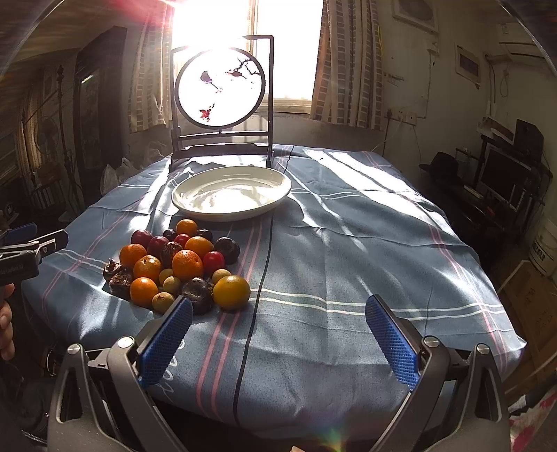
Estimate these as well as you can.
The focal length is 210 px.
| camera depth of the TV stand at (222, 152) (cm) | 68.0 |
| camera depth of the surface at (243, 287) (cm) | 22.1 |
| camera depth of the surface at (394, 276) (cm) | 26.6 |
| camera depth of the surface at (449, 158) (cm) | 94.1 |
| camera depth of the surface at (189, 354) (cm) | 16.7 |
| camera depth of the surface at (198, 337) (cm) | 18.4 |
